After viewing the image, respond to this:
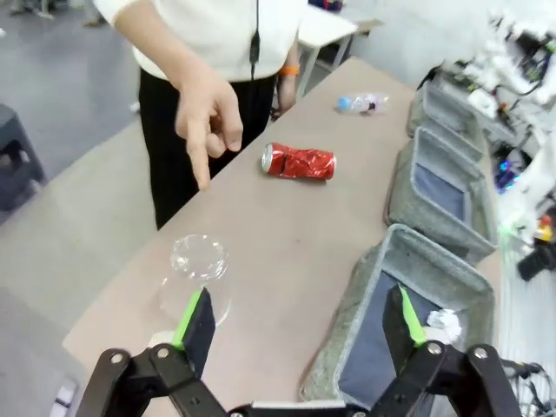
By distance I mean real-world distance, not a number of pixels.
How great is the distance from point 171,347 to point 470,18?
12.769 ft

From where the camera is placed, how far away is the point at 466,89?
1844 mm

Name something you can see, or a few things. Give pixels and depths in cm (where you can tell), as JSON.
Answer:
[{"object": "grey woven basket", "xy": [340, 352], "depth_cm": 30.2}, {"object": "upturned clear plastic cup", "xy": [195, 277]}]

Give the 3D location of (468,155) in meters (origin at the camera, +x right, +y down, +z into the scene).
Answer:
(0.502, -0.158, 0.738)

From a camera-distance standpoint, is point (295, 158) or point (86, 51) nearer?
point (295, 158)

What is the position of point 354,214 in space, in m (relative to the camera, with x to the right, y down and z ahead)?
(0.129, -0.001, 0.548)

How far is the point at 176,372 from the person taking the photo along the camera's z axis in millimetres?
87

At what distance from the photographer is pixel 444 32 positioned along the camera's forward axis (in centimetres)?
278.4

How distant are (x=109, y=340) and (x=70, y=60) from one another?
9.797 feet

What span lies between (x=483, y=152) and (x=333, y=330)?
2.180 feet

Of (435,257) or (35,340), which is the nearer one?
(435,257)

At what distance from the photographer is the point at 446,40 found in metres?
2.82

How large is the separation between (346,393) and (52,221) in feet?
5.18

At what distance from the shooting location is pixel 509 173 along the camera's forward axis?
2.21 meters

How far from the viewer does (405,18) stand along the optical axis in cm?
292.6

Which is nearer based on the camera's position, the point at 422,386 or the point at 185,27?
the point at 422,386

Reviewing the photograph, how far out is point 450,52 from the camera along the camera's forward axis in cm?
288.4

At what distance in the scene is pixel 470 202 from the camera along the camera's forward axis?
66.2 cm
